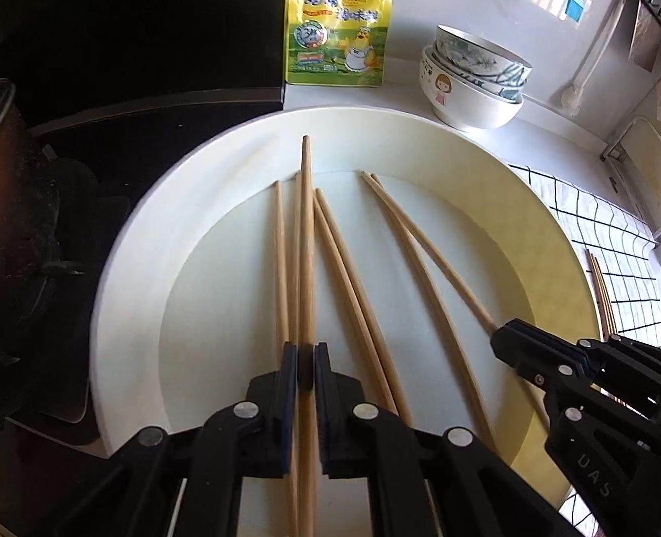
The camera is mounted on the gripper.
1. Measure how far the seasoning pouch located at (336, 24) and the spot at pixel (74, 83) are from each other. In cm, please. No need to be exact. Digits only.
33
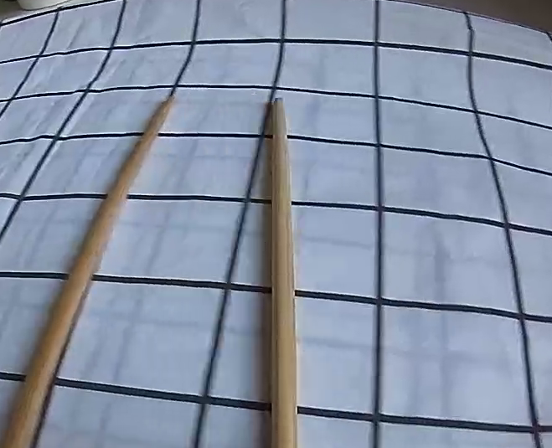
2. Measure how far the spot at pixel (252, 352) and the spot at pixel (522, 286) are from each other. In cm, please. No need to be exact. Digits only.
9
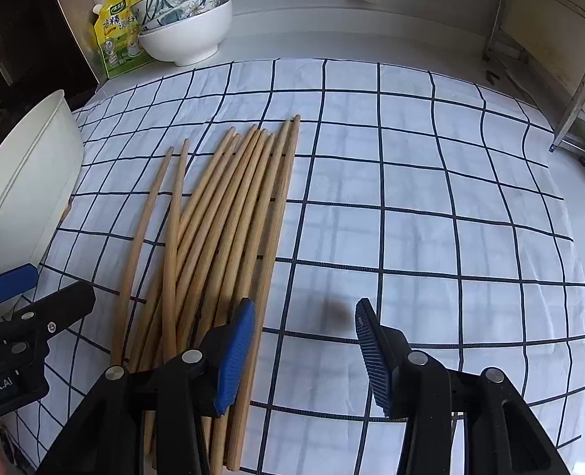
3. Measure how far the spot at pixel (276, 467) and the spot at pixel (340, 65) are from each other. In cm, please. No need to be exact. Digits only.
29
